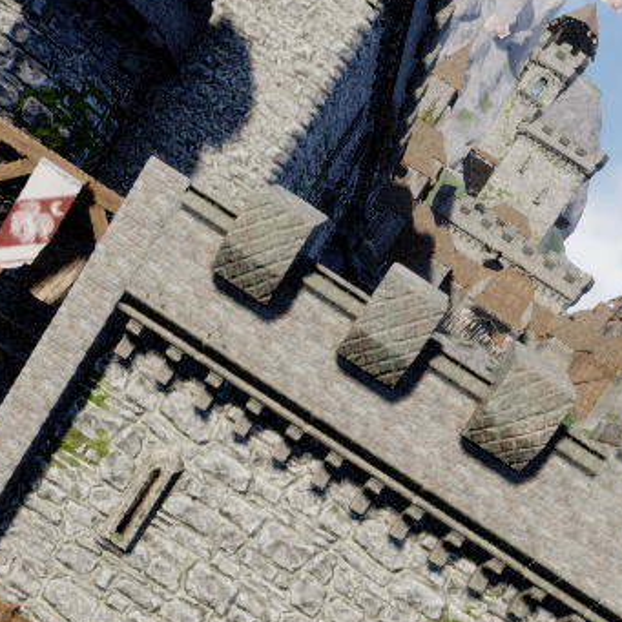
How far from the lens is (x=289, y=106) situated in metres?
19.2

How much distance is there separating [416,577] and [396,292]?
19.9 feet

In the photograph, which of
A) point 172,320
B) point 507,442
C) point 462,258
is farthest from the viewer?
point 462,258

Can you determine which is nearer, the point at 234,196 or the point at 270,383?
the point at 270,383

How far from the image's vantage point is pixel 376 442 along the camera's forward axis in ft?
38.3

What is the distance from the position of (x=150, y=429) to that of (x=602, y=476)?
9395 mm

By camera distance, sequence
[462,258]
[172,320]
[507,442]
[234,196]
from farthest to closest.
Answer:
[462,258]
[234,196]
[172,320]
[507,442]

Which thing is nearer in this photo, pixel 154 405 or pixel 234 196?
pixel 154 405

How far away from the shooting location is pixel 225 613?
11.8m

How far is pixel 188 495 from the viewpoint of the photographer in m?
12.1

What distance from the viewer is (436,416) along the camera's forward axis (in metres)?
11.7

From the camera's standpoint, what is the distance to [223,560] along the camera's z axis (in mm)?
11978

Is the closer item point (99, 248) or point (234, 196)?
point (99, 248)

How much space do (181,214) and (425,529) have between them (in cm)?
831

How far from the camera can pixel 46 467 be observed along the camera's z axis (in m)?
12.3

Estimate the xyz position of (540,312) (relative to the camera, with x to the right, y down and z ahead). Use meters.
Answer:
(23.75, 0.67, 62.27)

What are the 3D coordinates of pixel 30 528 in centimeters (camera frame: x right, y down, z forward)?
(-627, 483, 1216)

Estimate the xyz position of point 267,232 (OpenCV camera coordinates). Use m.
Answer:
(-0.87, -1.41, 11.64)

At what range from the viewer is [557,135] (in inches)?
3147

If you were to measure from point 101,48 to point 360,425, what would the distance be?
12.6 meters

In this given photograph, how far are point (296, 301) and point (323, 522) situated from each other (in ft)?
15.5

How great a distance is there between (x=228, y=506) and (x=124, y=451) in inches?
101

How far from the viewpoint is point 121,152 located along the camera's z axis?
1923cm
